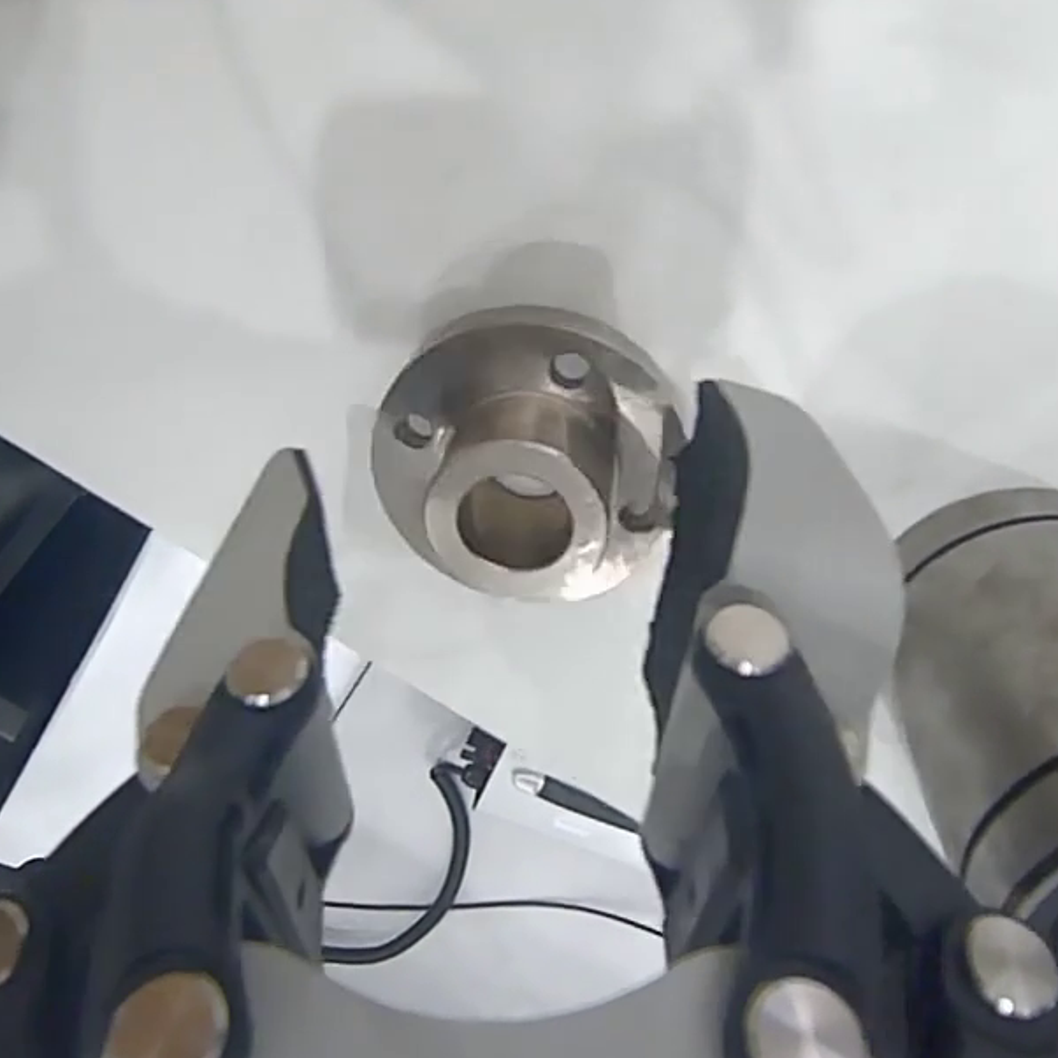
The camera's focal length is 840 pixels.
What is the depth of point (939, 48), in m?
0.118
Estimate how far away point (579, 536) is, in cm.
12.7
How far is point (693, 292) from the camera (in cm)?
13.9
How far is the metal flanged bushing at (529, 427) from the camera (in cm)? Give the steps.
Real span ≈ 4.5 cm
Opposite edges: (504, 594), (547, 309)
Span in pixels = √((547 - 504)² + (594 - 309)²) = 288 px
Distance = focal length × real span / span in pixels = 840 × 4.5 / 288 = 13.1 cm
